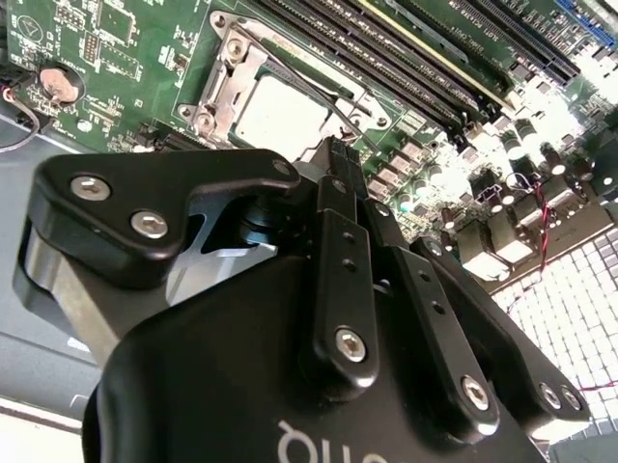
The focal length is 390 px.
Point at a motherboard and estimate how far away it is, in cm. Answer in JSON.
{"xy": [468, 103], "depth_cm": 19.2}
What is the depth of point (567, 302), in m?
0.195
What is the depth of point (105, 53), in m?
0.200
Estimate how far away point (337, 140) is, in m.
0.167
